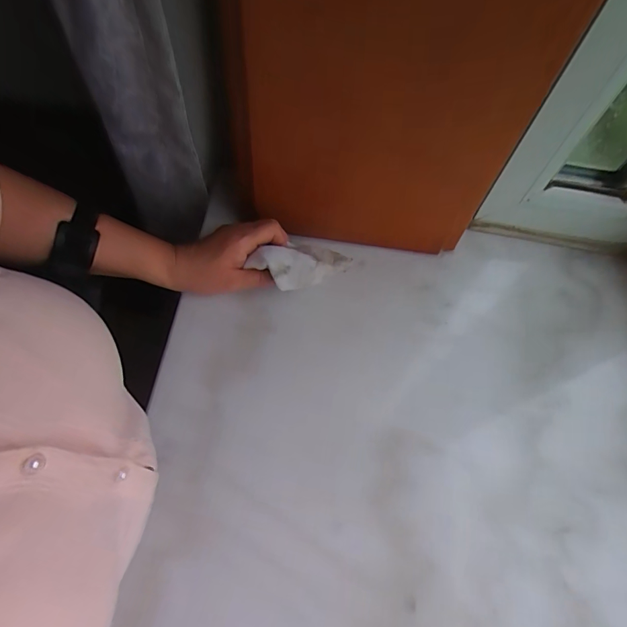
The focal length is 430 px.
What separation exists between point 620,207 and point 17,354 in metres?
0.612

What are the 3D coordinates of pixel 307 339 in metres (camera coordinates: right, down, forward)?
(-0.007, 0.028, 0.473)

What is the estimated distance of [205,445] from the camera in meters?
0.421

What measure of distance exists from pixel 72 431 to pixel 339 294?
295 millimetres

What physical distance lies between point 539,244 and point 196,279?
434mm

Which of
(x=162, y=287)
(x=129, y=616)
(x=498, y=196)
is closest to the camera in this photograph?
(x=129, y=616)

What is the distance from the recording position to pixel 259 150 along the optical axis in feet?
1.478

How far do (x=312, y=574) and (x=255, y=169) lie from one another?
409 millimetres

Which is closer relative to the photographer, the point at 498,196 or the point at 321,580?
the point at 321,580

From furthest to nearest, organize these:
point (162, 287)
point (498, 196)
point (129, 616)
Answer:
1. point (498, 196)
2. point (162, 287)
3. point (129, 616)

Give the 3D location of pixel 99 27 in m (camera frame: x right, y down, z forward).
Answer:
(-0.200, -0.267, 0.403)

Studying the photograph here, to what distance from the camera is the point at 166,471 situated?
40.6 centimetres

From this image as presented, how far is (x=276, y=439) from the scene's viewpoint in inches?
17.10

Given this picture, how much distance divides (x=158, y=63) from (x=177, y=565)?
0.464 m

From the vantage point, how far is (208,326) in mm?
464

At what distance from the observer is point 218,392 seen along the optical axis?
443 mm

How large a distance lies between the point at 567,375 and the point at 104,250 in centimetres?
50.4

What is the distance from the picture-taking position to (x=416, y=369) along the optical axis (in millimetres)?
473

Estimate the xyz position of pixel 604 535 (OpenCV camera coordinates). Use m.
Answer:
(0.270, 0.206, 0.405)

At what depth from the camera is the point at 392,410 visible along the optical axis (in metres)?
0.450

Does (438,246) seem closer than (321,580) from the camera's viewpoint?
No

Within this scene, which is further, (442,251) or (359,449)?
(442,251)

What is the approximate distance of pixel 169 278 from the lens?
0.464 meters
